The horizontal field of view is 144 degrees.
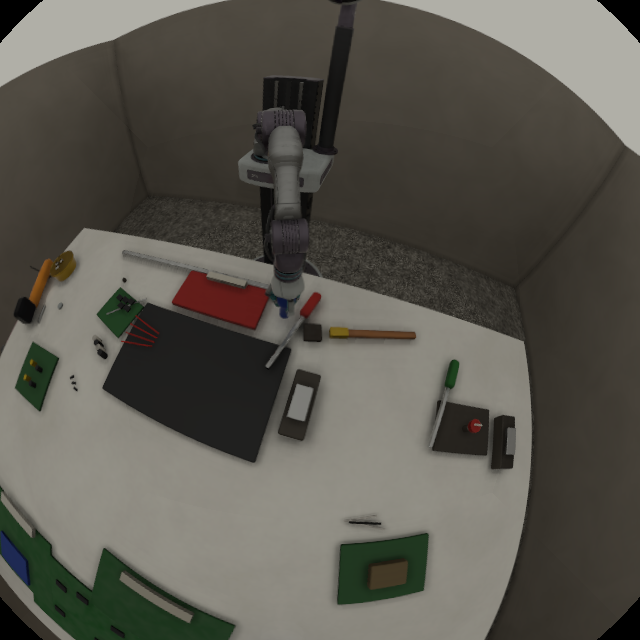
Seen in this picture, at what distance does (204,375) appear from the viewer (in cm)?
57.9

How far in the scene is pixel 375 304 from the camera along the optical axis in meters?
0.760

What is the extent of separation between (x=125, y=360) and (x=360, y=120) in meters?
1.754

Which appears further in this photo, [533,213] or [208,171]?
[208,171]

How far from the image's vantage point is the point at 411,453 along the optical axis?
54.4cm

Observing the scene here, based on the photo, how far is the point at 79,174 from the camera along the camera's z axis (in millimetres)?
1161

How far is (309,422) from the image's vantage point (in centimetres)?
56.5

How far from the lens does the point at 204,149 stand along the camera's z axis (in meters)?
1.630

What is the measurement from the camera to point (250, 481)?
47.6 cm

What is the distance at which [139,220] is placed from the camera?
191.3 cm

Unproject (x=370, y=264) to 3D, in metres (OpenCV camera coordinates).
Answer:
(0.382, -0.420, 1.873)

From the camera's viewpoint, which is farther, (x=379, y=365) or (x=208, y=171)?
(x=208, y=171)

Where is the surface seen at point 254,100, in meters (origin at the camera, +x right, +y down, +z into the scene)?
(-0.448, -1.500, 1.248)

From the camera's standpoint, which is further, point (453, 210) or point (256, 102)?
point (453, 210)

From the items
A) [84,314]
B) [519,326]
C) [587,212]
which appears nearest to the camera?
[84,314]

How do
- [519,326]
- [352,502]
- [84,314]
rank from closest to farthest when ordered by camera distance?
[352,502] → [84,314] → [519,326]

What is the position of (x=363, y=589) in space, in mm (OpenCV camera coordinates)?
(100, 617, 342)

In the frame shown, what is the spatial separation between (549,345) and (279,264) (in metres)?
2.096

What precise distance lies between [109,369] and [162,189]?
2.347 meters

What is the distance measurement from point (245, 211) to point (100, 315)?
1.724 meters

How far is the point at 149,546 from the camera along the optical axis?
33.6 cm

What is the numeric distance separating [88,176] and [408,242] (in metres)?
2.862

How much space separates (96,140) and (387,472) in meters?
2.832
